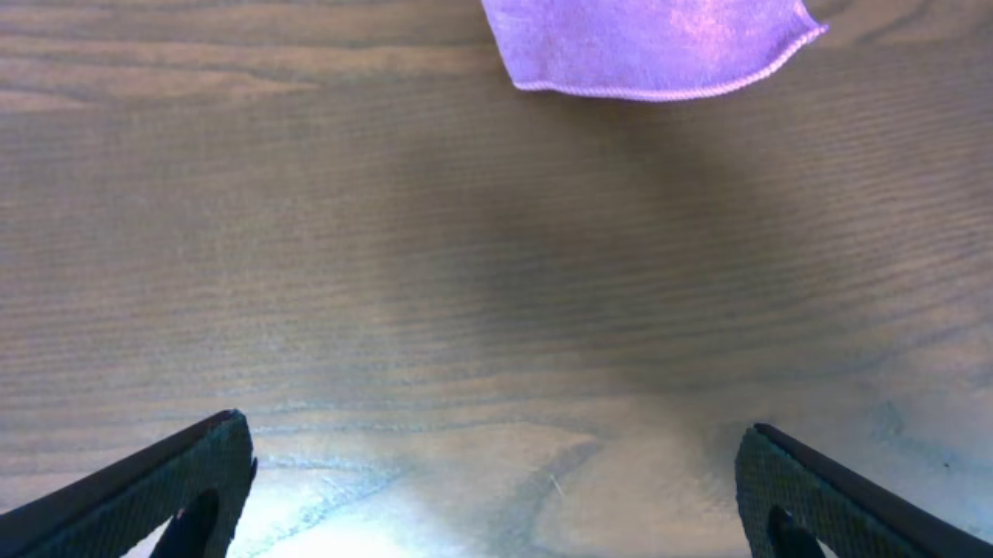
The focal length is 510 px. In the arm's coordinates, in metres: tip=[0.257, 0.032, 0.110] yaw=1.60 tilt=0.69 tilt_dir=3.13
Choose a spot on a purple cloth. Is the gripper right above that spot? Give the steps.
Purple cloth: pixel (629, 48)
Spot straight below the gripper: (483, 434)
Offset right in the picture ≈ 0.065 m
Offset up in the picture ≈ 0.172 m
Picture right, in the arm's axes = (cos(yaw), sin(yaw)) = (cos(1.60), sin(1.60)) = (-0.029, 1.000)
Picture up, in the arm's axes = (-sin(yaw), cos(yaw)) = (-1.000, -0.029)
Move = offset right × picture right + offset up × picture up = 0.065 × (-0.029, 1.000) + 0.172 × (-1.000, -0.029) = (-0.174, 0.060) m
Goal = tip + move = (0.257, 0.032) + (-0.174, 0.060) = (0.083, 0.092) m
Distance to move = √((-0.174)² + 0.060²) = 0.184 m
Lined up (within 0.02 m)? 0.184 ≥ 0.02, so no
